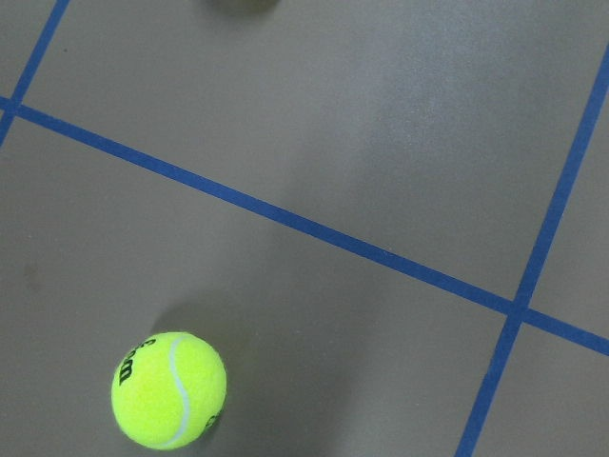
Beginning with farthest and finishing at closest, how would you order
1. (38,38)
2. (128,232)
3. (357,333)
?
(38,38), (128,232), (357,333)

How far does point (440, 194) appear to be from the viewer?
0.309m

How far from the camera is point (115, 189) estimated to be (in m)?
0.329

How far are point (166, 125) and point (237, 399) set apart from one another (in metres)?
0.207

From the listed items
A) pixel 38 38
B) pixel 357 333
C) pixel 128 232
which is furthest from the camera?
pixel 38 38

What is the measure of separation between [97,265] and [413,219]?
233mm

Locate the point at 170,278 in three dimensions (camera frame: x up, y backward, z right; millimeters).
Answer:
(-38, -319, -97)

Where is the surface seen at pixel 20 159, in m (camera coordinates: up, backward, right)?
(0.052, -0.338, -0.220)

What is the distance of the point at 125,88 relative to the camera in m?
0.337

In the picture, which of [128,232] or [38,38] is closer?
[128,232]

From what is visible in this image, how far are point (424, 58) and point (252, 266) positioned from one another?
19.6cm

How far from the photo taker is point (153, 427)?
247 mm

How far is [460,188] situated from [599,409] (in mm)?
172

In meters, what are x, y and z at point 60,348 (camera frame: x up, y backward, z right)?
(-0.089, -0.321, -0.179)

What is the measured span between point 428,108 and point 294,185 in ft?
0.365

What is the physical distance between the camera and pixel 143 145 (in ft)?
1.087

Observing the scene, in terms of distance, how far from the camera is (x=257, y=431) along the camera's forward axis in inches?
11.95

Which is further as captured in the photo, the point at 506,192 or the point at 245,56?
the point at 245,56

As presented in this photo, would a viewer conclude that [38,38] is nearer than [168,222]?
No

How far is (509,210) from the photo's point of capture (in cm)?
30.4

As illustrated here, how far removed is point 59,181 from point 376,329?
26.1cm

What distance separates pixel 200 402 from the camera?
9.95 inches

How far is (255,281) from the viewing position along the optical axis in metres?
0.314
